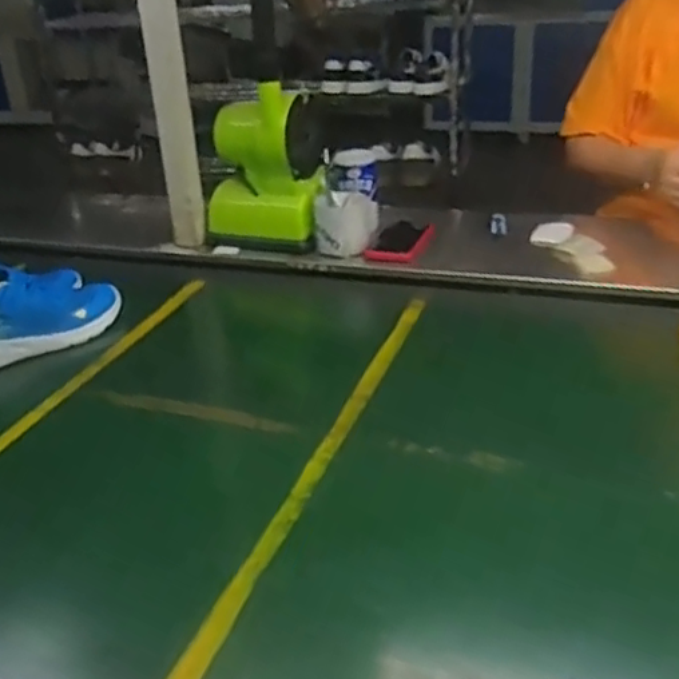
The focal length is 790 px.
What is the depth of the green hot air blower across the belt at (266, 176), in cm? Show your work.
Edge pixels: (266, 81), (266, 248)
Real size ≈ 25.8 cm
Size in pixels = 248 − 81 = 167 px
Distance from the camera = focal length × real size ÷ size in pixels = 790 × 25.8 ÷ 167 = 122.0 cm
